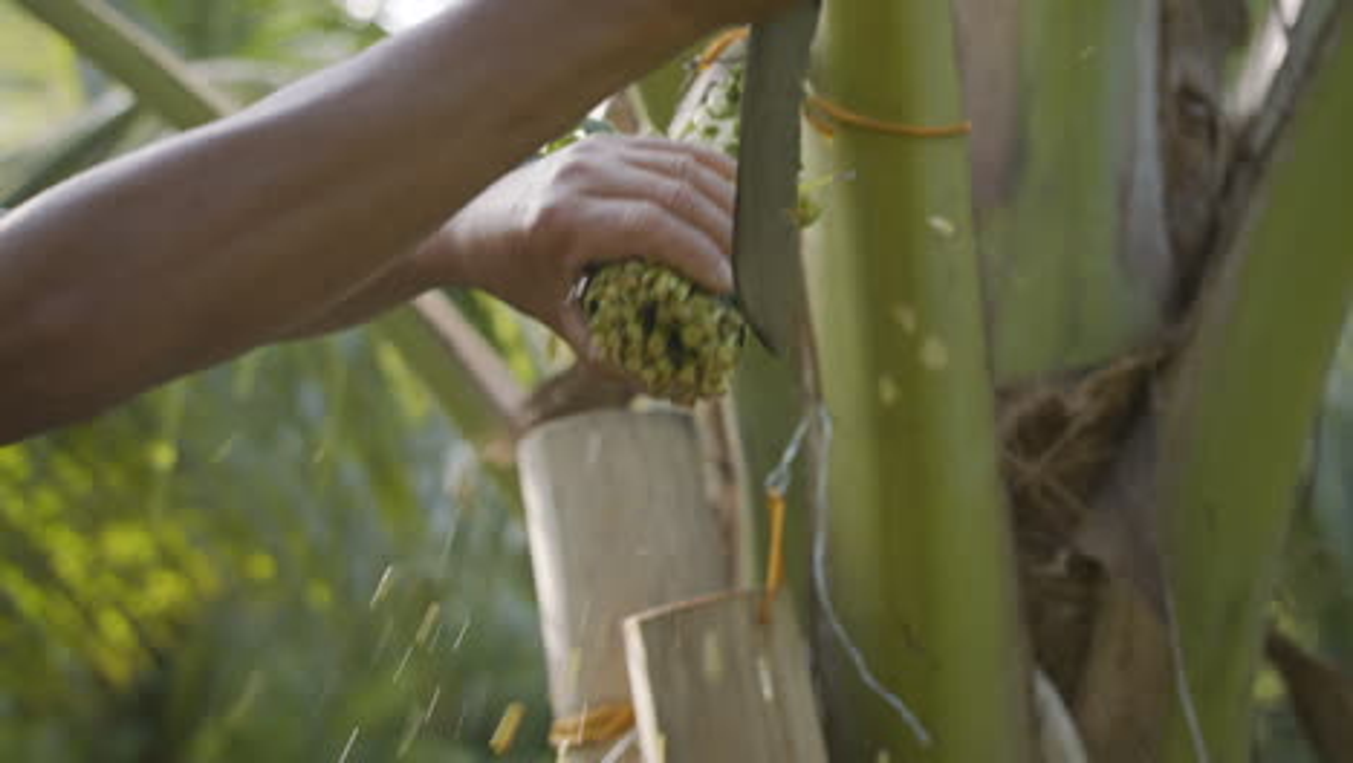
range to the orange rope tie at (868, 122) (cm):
110.3
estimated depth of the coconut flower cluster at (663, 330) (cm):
90.2
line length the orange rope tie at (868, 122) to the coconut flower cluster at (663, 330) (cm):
24.8
